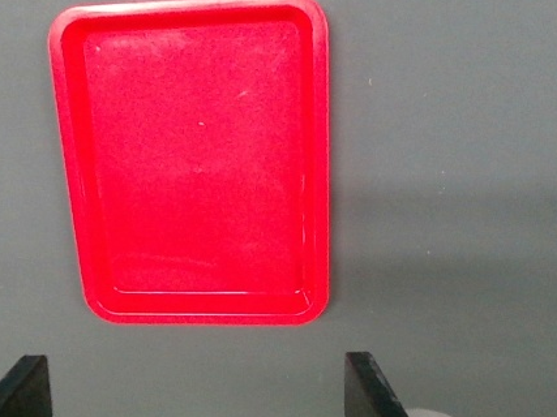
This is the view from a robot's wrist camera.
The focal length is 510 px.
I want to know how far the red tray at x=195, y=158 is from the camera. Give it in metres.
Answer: 0.518 m
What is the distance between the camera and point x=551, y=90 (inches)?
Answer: 19.5 in
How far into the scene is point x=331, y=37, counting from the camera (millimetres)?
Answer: 482 mm
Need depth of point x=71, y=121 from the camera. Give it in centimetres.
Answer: 48.5 cm
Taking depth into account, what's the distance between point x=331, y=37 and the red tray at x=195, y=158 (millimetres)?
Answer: 180 mm
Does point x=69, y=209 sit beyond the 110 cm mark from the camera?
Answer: nope
